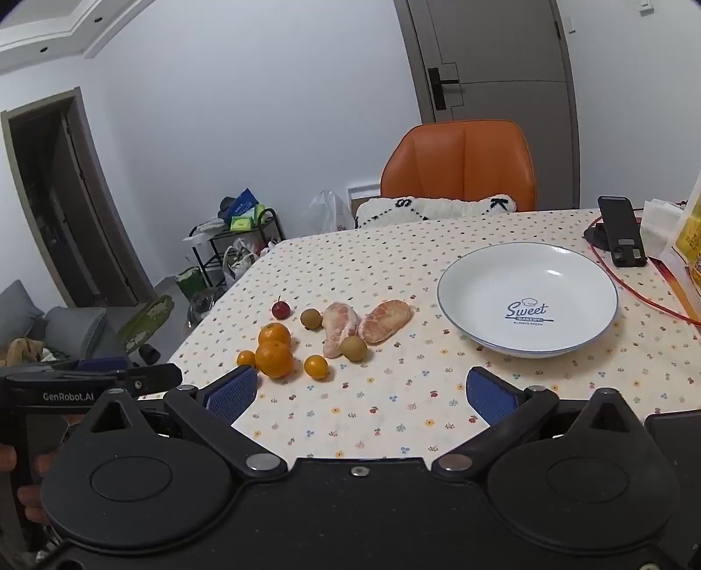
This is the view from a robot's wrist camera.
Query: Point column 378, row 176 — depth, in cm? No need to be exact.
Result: 180
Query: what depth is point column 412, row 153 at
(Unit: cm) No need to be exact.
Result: 92
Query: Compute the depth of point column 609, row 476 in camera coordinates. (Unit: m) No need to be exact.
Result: 0.04
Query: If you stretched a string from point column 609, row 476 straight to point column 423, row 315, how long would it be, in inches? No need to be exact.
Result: 14
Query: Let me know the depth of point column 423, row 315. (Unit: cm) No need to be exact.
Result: 39
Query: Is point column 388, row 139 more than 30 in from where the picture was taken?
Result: yes
